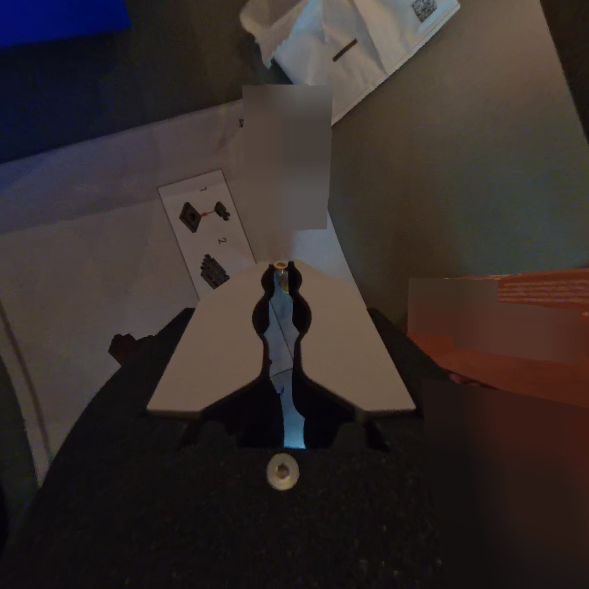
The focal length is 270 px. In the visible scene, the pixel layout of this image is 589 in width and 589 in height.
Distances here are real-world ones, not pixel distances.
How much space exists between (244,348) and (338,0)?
185 millimetres

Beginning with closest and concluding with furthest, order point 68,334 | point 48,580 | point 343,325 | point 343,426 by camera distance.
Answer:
point 48,580 → point 343,426 → point 343,325 → point 68,334

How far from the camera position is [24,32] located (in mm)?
110

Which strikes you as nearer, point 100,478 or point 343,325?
point 100,478

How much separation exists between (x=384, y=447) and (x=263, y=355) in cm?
3.6

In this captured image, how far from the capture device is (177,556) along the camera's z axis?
0.041 meters

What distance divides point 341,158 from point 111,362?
163 millimetres

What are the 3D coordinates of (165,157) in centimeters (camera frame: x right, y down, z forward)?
(-6.7, -7.2, 13.5)

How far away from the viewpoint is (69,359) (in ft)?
0.422

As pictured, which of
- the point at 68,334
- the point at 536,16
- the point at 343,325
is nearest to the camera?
the point at 343,325

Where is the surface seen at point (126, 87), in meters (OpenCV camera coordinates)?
(-0.086, -0.106, 0.131)

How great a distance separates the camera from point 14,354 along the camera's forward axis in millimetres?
125

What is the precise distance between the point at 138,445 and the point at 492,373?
0.109 meters

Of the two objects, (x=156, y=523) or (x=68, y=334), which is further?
(x=68, y=334)

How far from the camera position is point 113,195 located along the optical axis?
131mm

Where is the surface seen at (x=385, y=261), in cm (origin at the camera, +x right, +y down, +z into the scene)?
(5.3, -2.0, 15.8)

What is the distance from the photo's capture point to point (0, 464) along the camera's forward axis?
0.411 feet

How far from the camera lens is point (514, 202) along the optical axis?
6.77 inches

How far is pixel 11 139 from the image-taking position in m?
0.123

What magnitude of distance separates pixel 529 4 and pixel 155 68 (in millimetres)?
236

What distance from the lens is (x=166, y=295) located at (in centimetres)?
13.6

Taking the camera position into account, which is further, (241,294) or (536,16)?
(536,16)

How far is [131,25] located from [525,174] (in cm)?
24.2
